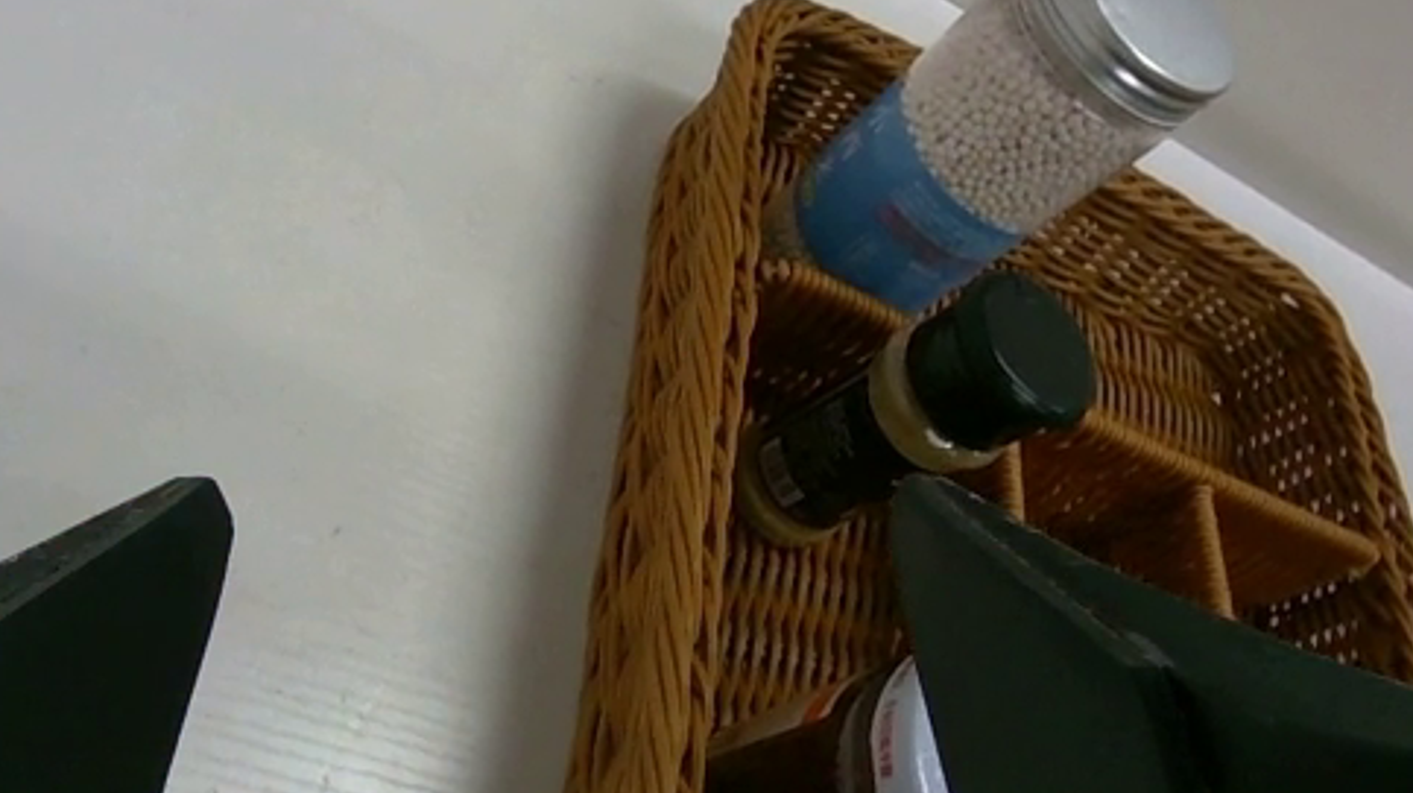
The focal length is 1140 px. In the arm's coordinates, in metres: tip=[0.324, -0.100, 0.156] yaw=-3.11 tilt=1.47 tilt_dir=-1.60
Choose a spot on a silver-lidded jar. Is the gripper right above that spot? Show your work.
Silver-lidded jar: pixel (1063, 77)
Spot straight below the gripper: (268, 759)
Offset right in the picture ≈ 0.134 m
Offset up in the picture ≈ 0.143 m
Picture right, in the arm's axes = (cos(yaw), sin(yaw)) = (cos(-3.11), sin(-3.11)) = (-1.000, -0.032)
Picture up, in the arm's axes = (-sin(yaw), cos(yaw)) = (0.032, -1.000)
Move = offset right × picture right + offset up × picture up = 0.134 × (-1.000, -0.032) + 0.143 × (0.032, -1.000) = (-0.129, -0.147) m
New position = tip + move = (0.324, -0.100) + (-0.129, -0.147) = (0.195, -0.247) m
Distance to move = √((-0.129)² + (-0.147)²) = 0.196 m
Lined up (within 0.02 m)? 0.196 ≥ 0.02, so no
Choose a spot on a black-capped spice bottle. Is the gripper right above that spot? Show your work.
Black-capped spice bottle: pixel (984, 376)
Spot straight below the gripper: (268, 759)
Offset right in the picture ≈ 0.125 m
Offset up in the picture ≈ 0.074 m
Picture right, in the arm's axes = (cos(yaw), sin(yaw)) = (cos(-3.11), sin(-3.11)) = (-1.000, -0.032)
Picture up, in the arm's axes = (-sin(yaw), cos(yaw)) = (0.032, -1.000)
Move = offset right × picture right + offset up × picture up = 0.125 × (-1.000, -0.032) + 0.074 × (0.032, -1.000) = (-0.123, -0.078) m
New position = tip + move = (0.324, -0.100) + (-0.123, -0.078) = (0.201, -0.178) m
Distance to move = √((-0.123)² + (-0.078)²) = 0.146 m
Lined up (within 0.02 m)? 0.146 ≥ 0.02, so no
